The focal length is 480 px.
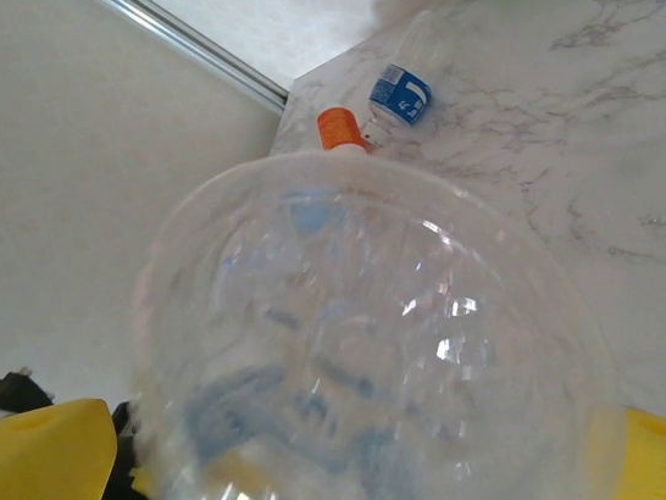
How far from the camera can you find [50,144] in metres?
0.740

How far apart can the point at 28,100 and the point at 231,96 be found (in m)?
0.347

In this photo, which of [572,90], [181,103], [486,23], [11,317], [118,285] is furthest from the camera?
[181,103]

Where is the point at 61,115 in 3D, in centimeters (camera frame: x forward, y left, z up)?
(75.2, 42.5, 21.1)

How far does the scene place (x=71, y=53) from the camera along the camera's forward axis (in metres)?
0.766

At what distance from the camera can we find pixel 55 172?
2.437 feet

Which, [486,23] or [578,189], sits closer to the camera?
[578,189]

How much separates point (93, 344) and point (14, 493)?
0.776 m

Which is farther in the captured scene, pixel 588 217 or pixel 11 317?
pixel 11 317

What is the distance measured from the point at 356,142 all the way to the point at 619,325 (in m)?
0.377

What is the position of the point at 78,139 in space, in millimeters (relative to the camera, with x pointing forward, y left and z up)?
(766, 405, 176)

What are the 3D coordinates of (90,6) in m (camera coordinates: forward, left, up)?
(0.789, 0.400, 0.403)

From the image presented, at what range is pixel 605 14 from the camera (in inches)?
16.56

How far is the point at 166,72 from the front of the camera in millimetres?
864

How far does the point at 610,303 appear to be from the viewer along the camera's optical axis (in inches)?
13.07

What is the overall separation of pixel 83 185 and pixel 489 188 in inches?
24.81

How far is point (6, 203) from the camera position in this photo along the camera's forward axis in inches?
27.60

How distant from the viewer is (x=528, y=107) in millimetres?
452

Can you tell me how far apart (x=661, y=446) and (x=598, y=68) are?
0.426 m

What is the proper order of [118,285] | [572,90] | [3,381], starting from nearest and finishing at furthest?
[3,381] < [572,90] < [118,285]

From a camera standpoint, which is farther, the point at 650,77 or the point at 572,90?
the point at 572,90

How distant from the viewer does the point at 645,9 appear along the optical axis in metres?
0.391

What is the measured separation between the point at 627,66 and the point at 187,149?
0.710m
